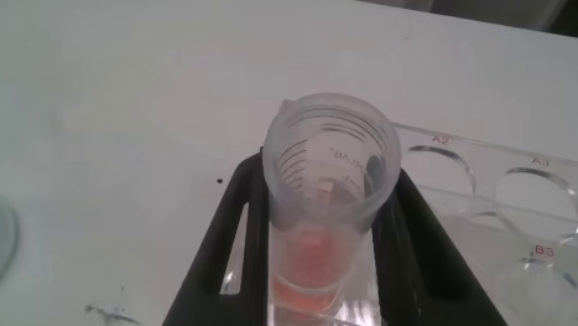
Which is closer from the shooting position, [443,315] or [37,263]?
[443,315]

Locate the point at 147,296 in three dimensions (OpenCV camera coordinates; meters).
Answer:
(-0.066, 0.063, 0.183)

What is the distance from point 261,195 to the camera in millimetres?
107

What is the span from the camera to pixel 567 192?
150 millimetres

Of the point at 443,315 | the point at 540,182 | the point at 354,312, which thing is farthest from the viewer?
the point at 354,312

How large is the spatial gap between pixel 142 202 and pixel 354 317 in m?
0.122

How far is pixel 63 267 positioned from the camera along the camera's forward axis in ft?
0.625

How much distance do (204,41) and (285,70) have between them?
0.060 metres

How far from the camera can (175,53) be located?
269 mm

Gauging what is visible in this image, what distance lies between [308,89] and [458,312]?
0.195 meters

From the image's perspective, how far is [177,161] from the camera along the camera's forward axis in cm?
22.4

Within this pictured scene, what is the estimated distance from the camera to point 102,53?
26.9cm

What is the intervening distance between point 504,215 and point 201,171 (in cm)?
14.8

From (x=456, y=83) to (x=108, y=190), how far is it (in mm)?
216

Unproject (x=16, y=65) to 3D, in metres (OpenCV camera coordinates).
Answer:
(-0.179, -0.064, 0.264)

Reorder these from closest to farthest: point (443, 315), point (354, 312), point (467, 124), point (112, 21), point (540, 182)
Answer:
point (443, 315)
point (540, 182)
point (354, 312)
point (467, 124)
point (112, 21)

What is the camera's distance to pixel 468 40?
27.7 centimetres

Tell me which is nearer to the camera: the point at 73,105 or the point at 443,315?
the point at 443,315

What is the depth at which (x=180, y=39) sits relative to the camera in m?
0.277

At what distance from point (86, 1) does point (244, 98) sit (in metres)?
0.153

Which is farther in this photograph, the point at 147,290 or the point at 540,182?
the point at 147,290

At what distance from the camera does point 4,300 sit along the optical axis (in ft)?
0.596

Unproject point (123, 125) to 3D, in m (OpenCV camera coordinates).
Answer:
(-0.098, -0.022, 0.237)
